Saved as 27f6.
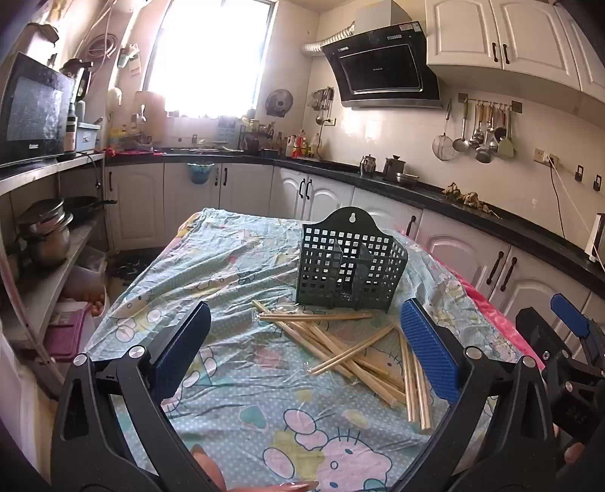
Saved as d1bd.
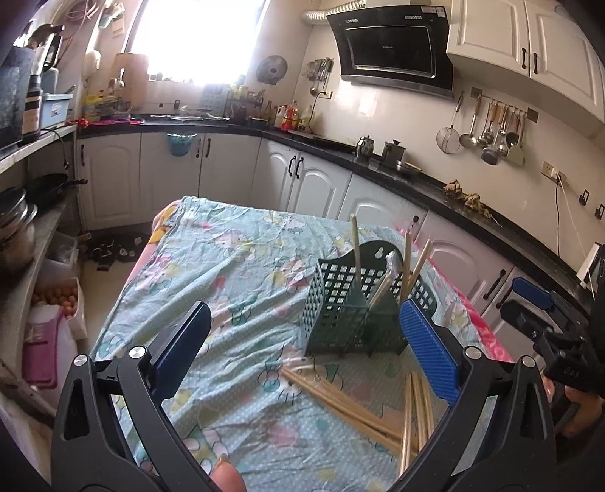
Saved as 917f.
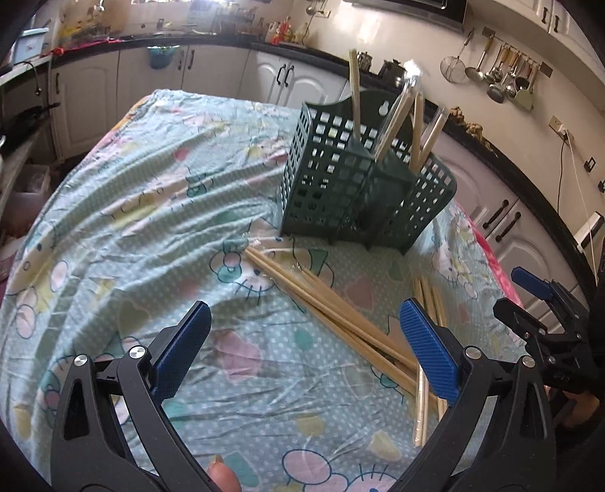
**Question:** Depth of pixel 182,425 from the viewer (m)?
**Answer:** 0.1 meters.

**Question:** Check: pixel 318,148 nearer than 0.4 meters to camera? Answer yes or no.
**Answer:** Yes.

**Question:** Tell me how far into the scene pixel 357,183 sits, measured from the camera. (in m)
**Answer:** 0.2 meters.

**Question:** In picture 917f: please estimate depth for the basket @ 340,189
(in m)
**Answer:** 0.2 meters.

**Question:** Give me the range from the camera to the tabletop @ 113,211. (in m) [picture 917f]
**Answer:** 0.2 meters.

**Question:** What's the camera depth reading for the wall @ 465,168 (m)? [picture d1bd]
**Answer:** 1.0 meters.

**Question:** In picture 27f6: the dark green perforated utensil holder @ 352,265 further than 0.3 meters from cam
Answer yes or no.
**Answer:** Yes.

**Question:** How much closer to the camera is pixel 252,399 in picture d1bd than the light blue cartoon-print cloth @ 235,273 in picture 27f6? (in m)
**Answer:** 0.2 meters.

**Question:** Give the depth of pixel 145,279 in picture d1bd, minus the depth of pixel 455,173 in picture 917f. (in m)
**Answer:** -0.3 meters.

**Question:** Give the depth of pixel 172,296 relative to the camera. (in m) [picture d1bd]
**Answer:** 0.3 meters.

